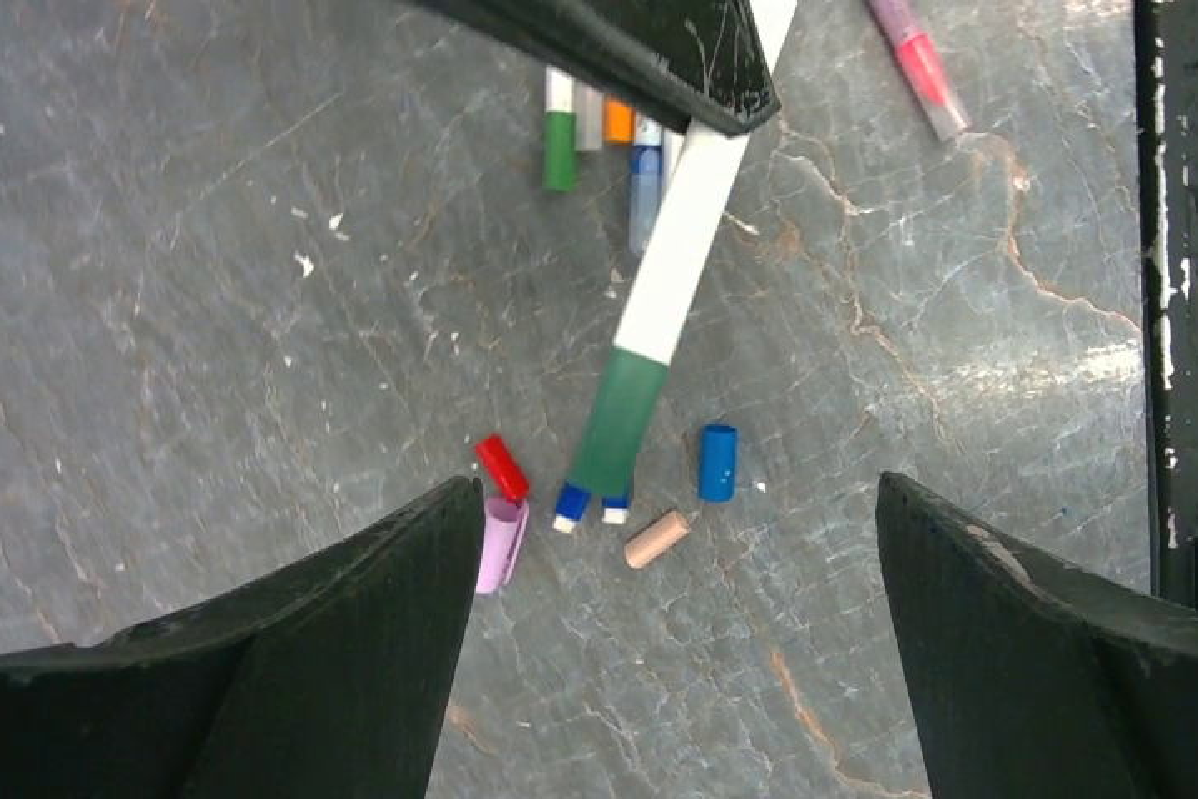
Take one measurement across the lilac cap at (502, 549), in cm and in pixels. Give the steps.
True size ≈ 4.1 cm
Endpoints: (498, 588), (507, 502)
Apparent size = √((507 − 498)² + (588 − 502)²) = 86 px
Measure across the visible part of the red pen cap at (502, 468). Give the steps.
True size ≈ 3.1 cm
Endpoints: (485, 440), (521, 498)
Apparent size = √((521 − 485)² + (498 − 440)²) = 68 px
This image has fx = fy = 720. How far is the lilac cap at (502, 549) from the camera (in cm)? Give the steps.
Distance = focal length × true size ÷ apparent size = 720 × 4.1 ÷ 86 = 34.3 cm
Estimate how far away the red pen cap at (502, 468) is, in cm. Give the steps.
Distance = focal length × true size ÷ apparent size = 720 × 3.1 ÷ 68 = 32.8 cm
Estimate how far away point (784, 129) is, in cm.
28.6
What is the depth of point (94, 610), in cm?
37.9
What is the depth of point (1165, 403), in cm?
29.0
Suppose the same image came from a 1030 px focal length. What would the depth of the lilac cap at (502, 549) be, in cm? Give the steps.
Distance = focal length × true size ÷ apparent size = 1030 × 4.1 ÷ 86 = 49.1 cm
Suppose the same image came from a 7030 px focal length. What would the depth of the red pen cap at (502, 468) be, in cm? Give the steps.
Distance = focal length × true size ÷ apparent size = 7030 × 3.1 ÷ 68 = 320.5 cm
